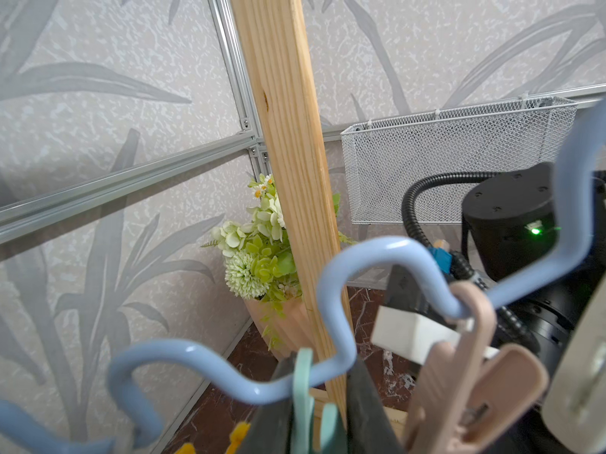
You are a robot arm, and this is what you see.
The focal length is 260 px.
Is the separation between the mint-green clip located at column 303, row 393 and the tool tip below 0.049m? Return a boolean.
true

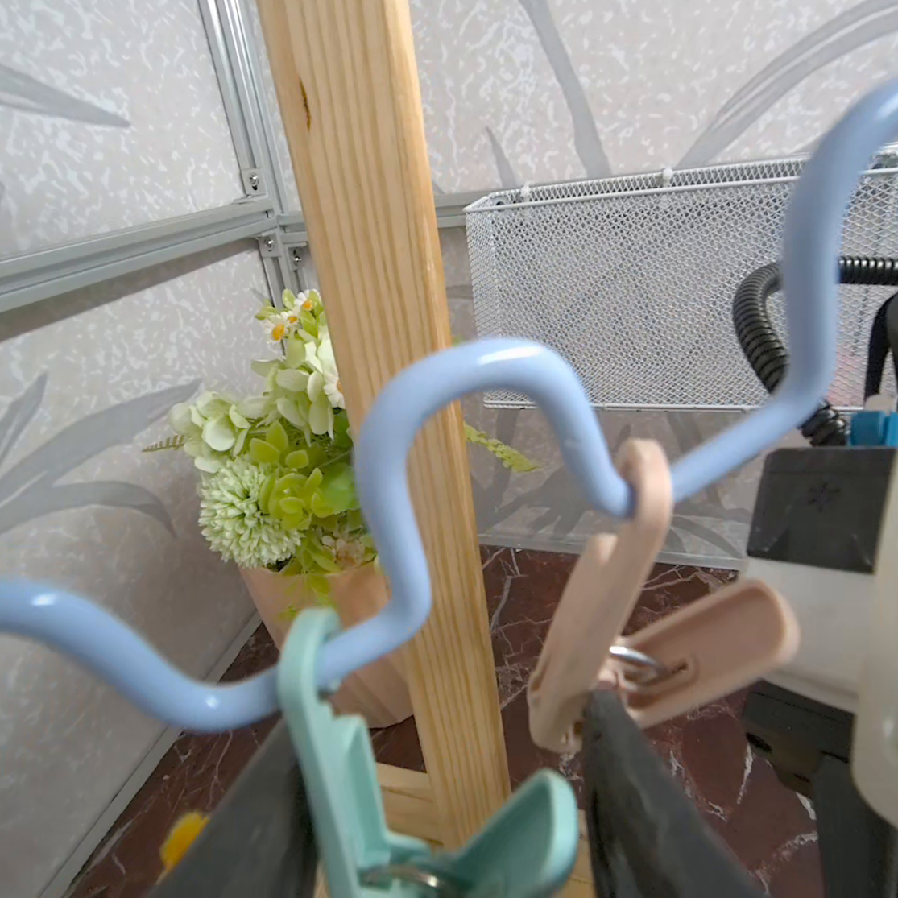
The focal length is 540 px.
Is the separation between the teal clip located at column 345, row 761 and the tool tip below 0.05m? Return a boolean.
true

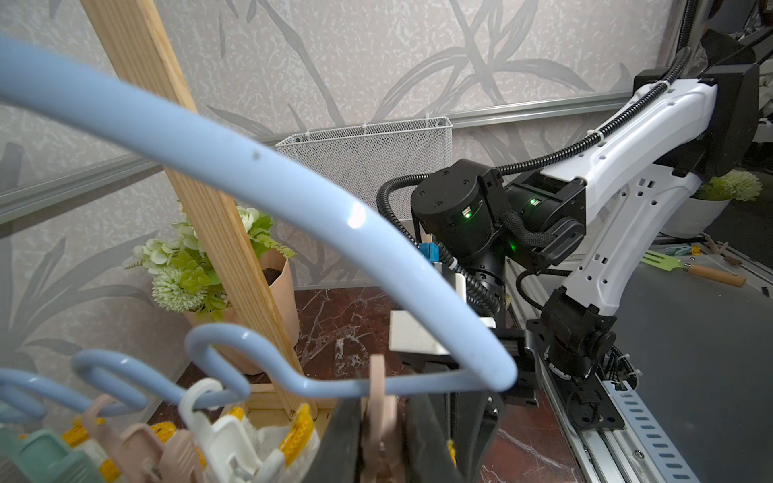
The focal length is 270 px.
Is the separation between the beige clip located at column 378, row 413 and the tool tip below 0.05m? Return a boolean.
true

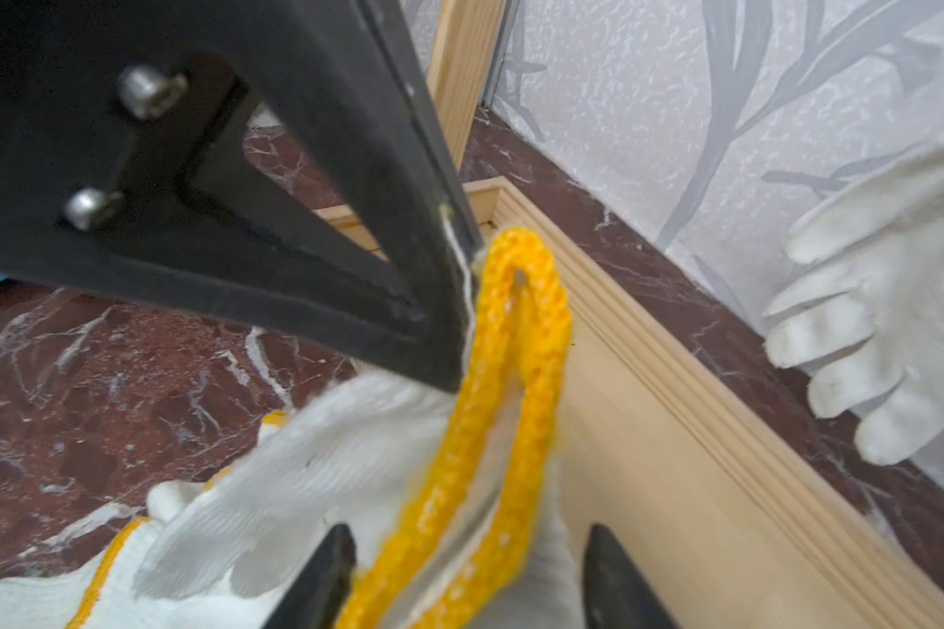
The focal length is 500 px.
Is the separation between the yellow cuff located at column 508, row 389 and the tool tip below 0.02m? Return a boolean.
false

